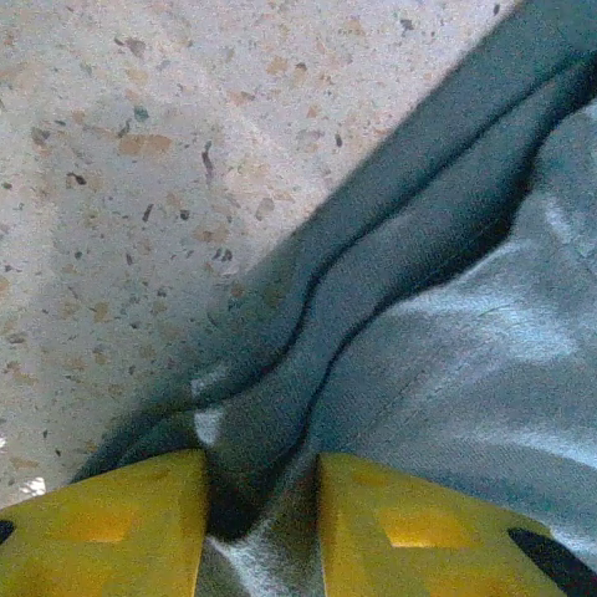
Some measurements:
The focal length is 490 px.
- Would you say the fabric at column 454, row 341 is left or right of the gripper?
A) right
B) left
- A
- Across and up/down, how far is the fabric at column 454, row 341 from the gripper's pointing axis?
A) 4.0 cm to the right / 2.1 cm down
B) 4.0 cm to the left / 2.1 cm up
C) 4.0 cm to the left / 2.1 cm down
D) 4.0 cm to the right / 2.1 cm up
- D
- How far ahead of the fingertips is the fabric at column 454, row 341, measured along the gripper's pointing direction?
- 1.6 cm
